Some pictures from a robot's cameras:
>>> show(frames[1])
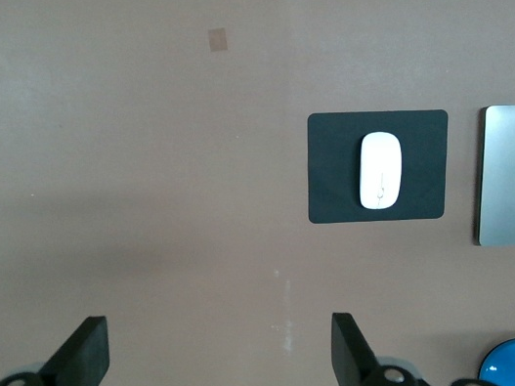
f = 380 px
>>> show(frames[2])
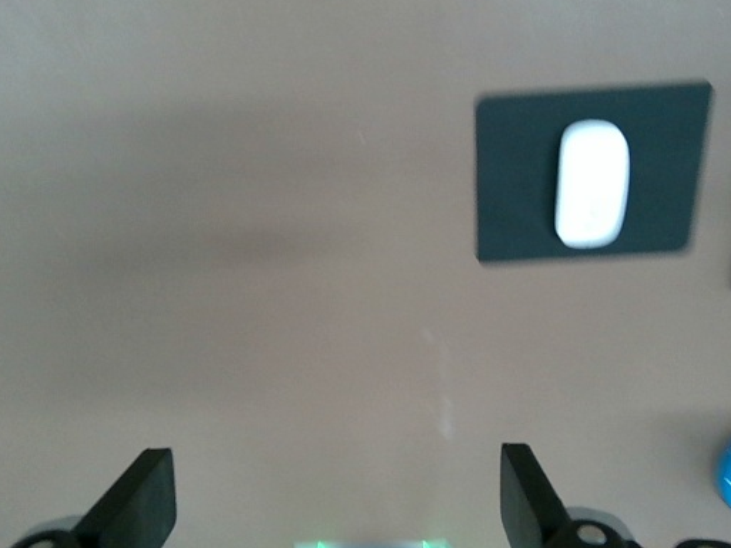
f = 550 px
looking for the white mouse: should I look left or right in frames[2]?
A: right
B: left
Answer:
A
